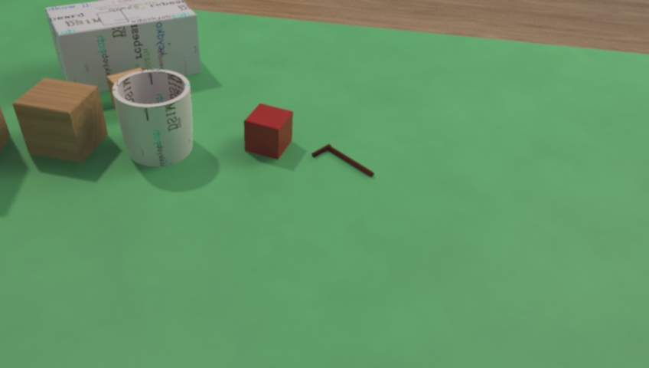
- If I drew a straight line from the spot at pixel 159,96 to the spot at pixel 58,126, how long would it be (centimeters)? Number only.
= 7.5
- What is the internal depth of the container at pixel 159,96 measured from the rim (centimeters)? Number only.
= 4.6
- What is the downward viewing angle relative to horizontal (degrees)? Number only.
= 39
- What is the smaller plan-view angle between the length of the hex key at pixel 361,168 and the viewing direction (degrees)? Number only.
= 49
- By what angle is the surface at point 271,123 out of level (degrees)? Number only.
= 1
